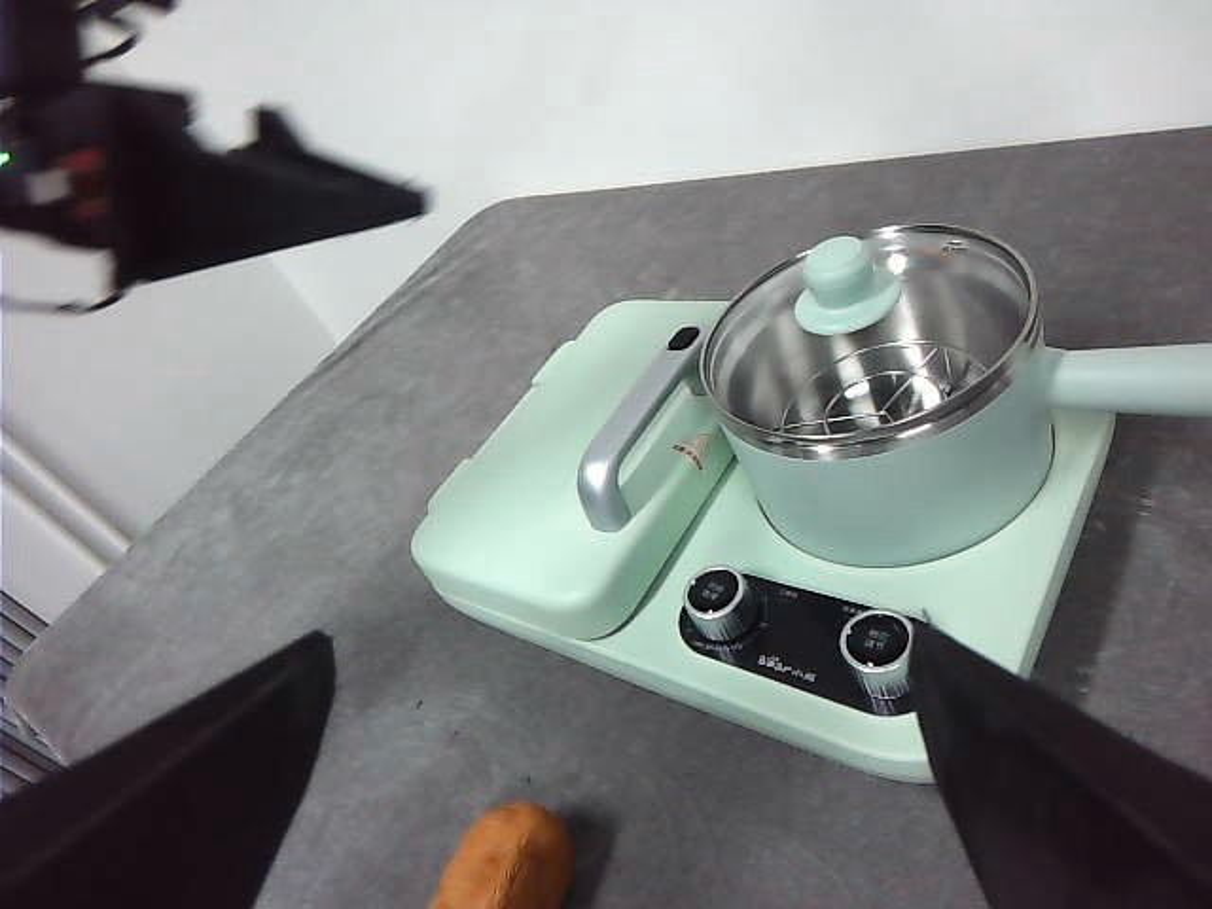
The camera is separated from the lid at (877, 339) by 16.7 in.
